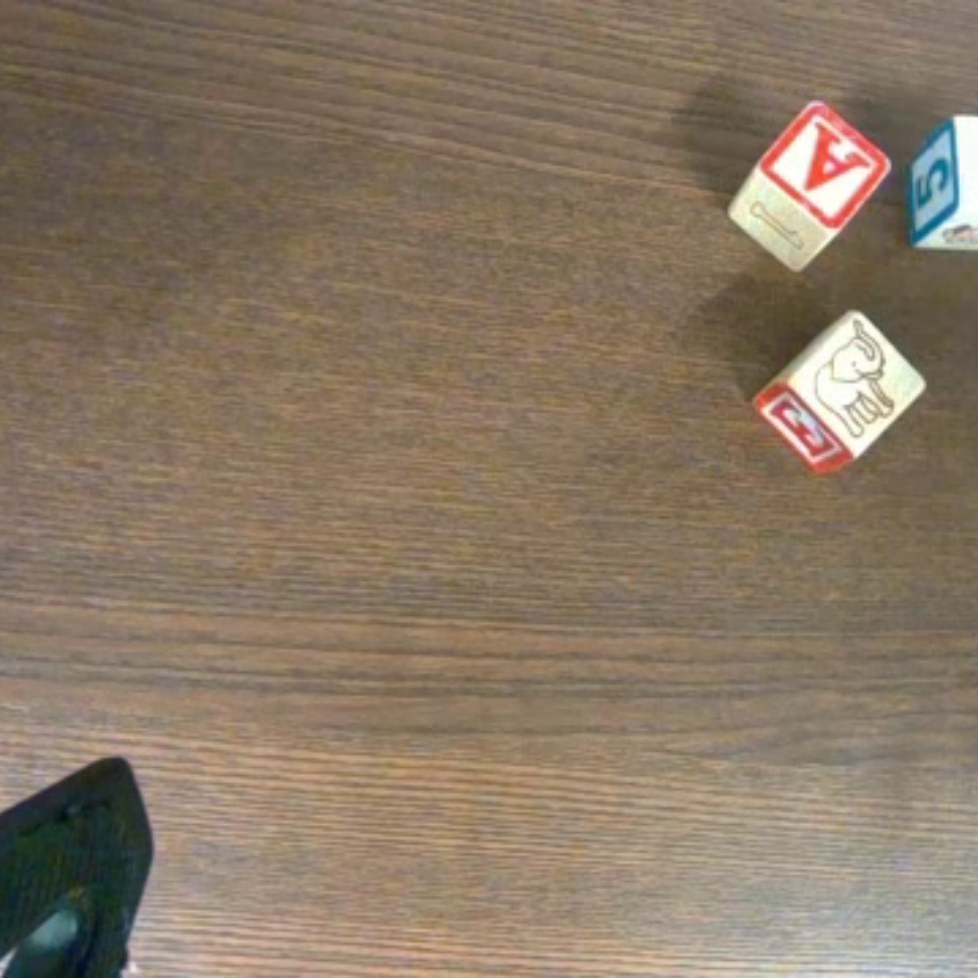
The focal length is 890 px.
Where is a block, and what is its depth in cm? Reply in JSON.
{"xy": [821, 167], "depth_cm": 25.0}
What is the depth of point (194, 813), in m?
0.236
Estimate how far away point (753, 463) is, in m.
0.268
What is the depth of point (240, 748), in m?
0.240
